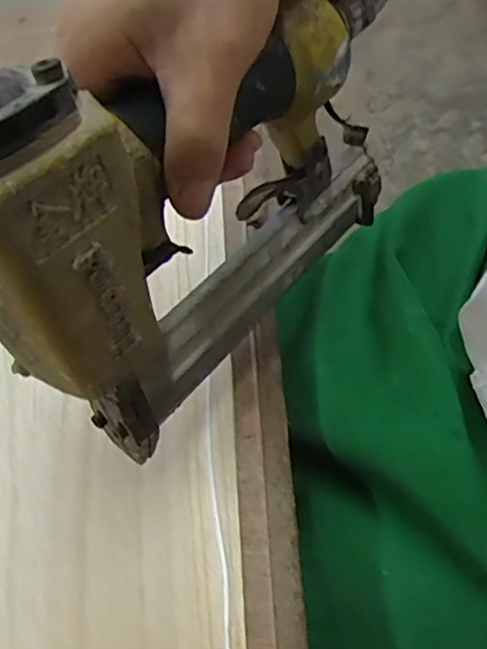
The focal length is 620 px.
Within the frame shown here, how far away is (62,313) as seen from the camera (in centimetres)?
18.9

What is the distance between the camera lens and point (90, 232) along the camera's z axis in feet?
0.611

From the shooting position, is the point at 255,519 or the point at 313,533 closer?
the point at 255,519

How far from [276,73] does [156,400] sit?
5.66 inches

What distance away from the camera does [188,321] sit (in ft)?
0.897

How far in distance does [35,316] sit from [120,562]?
14.7cm

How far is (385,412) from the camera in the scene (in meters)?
0.329

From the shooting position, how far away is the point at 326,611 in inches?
12.68

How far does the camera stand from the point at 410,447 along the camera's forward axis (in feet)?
1.015

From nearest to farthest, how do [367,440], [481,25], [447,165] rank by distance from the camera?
[367,440] < [447,165] < [481,25]

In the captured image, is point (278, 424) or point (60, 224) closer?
point (60, 224)

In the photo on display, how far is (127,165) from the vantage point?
0.626ft

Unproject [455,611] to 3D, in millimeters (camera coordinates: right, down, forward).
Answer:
(103, 140, 299)

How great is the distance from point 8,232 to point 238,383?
0.180m

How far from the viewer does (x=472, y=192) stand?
410mm

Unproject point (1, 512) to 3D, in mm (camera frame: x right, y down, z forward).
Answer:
(-118, 92, 294)

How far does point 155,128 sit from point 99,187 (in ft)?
0.148

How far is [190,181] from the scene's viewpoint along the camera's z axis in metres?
0.219

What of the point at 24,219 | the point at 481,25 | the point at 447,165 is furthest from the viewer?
the point at 481,25

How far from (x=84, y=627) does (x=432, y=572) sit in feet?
0.566

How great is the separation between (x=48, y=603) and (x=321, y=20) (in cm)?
28.0

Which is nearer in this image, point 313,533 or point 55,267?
point 55,267

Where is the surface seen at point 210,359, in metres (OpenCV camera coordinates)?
(-0.015, 0.017, 0.284)
